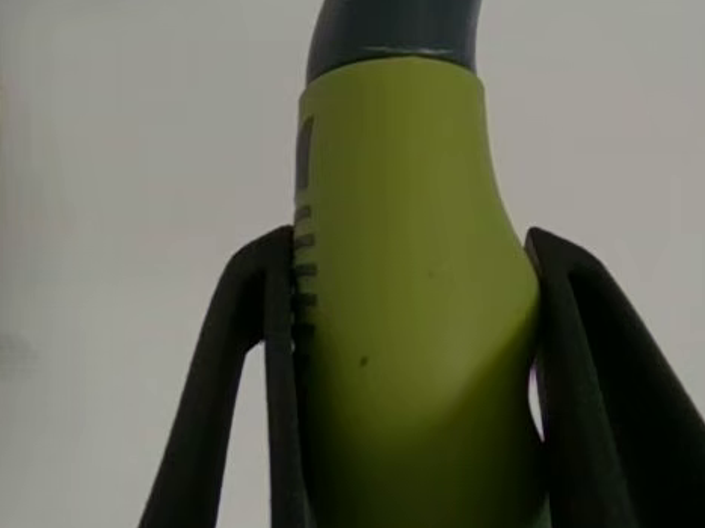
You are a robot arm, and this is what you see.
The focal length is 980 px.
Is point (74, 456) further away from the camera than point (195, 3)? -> No.
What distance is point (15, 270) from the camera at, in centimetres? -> 27.7 cm.
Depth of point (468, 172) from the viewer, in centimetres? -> 10.7 cm.
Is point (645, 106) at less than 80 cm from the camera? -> Yes.
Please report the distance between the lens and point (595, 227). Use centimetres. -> 34.3 cm.
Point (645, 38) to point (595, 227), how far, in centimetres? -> 8.0 cm.
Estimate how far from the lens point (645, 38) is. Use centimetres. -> 36.9 cm.
